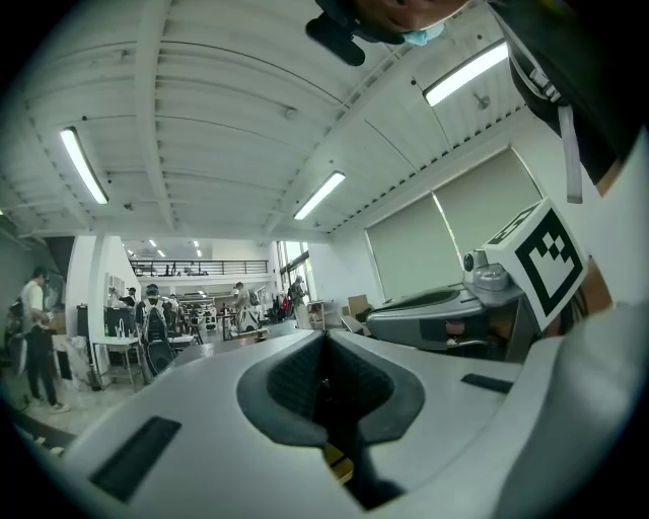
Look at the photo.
the point at (437, 273) z distance from camera:
9.7 feet
the point at (348, 231) camera distance:
14.4 feet
estimated 3D distance, the point at (449, 204) to the point at (348, 231):
8.8 feet
camera-nearest of the point at (290, 263) and the point at (272, 203):
the point at (272, 203)
camera distance difference the point at (319, 308) vs the point at (384, 244):
3.4 feet
the point at (449, 204) depth estimate:
8.6 feet
